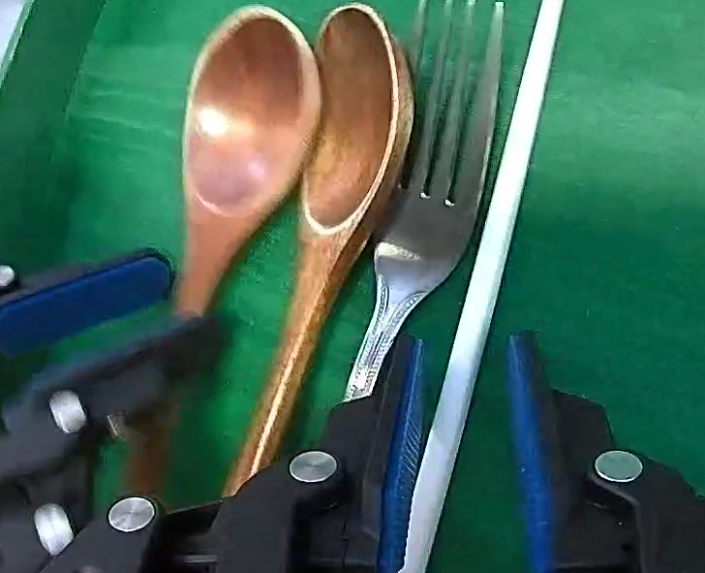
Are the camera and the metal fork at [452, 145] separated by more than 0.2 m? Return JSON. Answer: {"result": false}
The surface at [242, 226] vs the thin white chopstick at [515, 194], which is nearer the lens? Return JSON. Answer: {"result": "thin white chopstick at [515, 194]"}
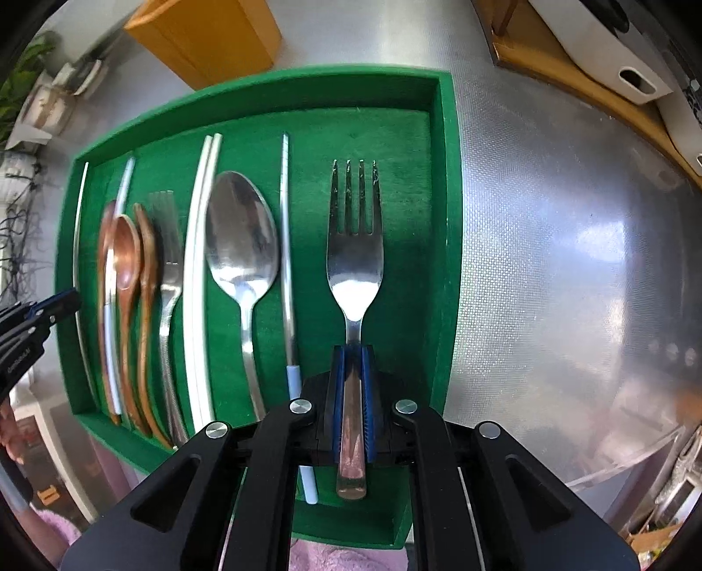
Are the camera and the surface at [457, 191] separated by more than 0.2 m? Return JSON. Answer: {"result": false}
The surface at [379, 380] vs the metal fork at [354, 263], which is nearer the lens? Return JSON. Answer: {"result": "surface at [379, 380]"}
